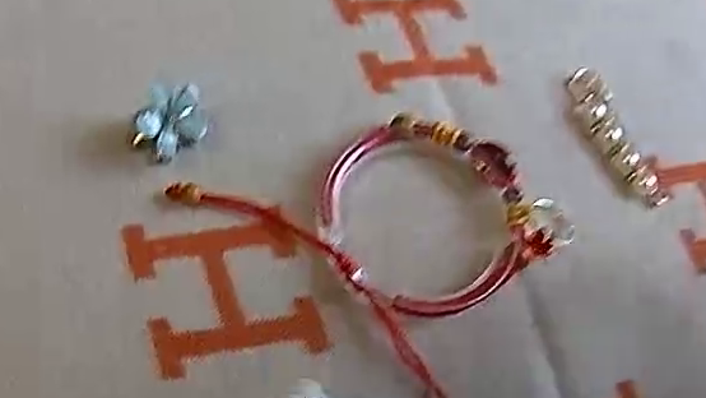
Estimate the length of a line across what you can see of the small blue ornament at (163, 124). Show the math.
Real size ≈ 2.2 cm
Opposite edges: (131, 124), (209, 124)
Size in the image = 209 − 131 = 78 px
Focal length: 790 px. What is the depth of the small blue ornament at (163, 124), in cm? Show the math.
Depth = focal length × real size ÷ size in the image = 790 × 2.2 ÷ 78 = 22.3 cm
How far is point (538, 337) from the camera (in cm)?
21.4
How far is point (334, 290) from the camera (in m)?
0.214
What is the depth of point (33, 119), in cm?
22.5
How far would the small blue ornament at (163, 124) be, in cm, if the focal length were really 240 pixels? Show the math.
Depth = focal length × real size ÷ size in the image = 240 × 2.2 ÷ 78 = 6.8 cm
